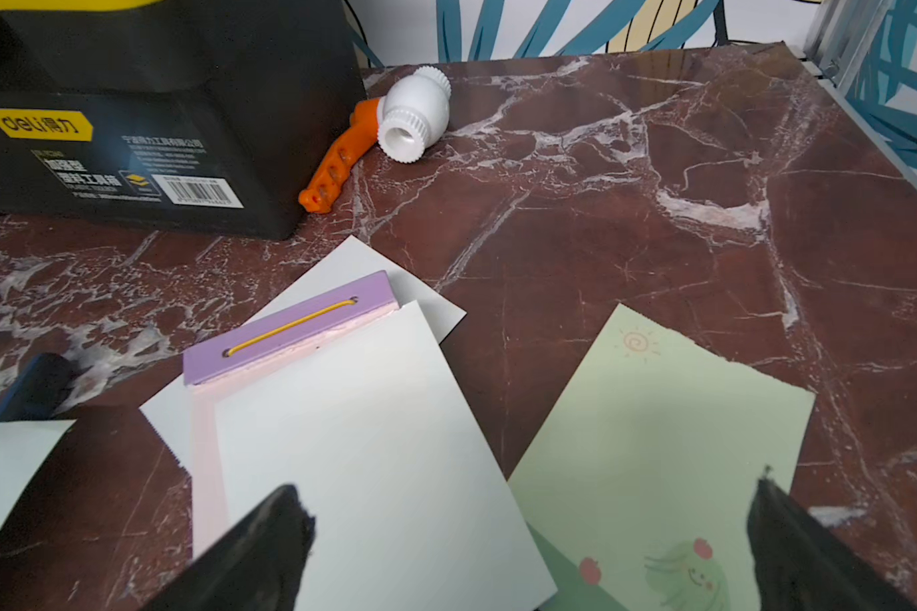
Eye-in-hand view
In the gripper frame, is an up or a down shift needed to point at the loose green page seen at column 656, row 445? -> Shift down.
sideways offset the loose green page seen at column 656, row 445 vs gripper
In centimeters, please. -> Maybe 5 cm to the right.
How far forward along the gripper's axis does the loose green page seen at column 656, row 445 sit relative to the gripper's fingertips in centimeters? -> Estimated 7 cm.
